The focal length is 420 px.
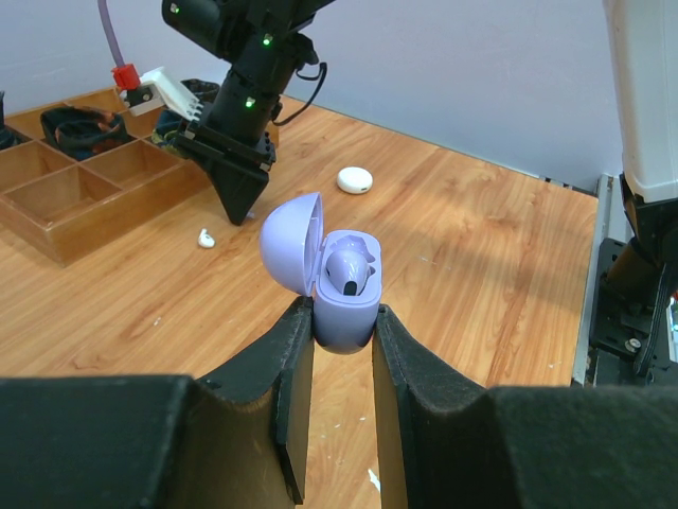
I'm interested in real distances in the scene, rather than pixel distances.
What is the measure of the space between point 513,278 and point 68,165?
537mm

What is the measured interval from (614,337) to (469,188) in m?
0.288

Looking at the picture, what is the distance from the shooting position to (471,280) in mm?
462

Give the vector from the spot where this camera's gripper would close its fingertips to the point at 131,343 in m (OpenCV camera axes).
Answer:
(-0.185, 0.055, 0.208)

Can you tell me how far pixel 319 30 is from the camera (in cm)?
79.7

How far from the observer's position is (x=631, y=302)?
0.434 meters

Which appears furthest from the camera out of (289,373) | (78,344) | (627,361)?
(627,361)

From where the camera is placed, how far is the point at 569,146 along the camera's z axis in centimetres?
69.4

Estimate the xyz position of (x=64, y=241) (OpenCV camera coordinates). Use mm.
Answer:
(-276, -17, 401)

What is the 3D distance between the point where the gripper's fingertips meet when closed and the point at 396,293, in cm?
29.2

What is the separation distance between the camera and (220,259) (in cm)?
44.8

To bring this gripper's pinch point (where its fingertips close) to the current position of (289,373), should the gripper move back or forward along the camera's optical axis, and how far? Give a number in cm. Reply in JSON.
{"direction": "back", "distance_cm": 6.6}

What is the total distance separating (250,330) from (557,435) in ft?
1.210

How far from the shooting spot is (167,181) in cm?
48.4

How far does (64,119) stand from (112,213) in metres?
0.174

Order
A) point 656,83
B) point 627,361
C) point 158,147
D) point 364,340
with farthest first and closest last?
point 158,147
point 627,361
point 656,83
point 364,340

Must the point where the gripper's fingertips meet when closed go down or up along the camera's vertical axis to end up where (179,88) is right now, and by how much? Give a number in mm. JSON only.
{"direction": "up", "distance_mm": 187}

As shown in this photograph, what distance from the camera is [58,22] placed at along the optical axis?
0.556 metres

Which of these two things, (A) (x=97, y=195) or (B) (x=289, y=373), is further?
(A) (x=97, y=195)

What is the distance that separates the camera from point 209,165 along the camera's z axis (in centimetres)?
42.8

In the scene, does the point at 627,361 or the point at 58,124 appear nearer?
the point at 627,361

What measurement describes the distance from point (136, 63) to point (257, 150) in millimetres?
421

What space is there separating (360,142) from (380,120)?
17.9 cm

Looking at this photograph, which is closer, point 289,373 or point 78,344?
point 289,373

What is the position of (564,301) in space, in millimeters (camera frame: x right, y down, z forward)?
(239, 47, 449)

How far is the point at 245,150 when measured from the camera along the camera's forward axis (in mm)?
416

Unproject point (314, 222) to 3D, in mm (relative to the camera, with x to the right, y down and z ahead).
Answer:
(-10, -11, 130)
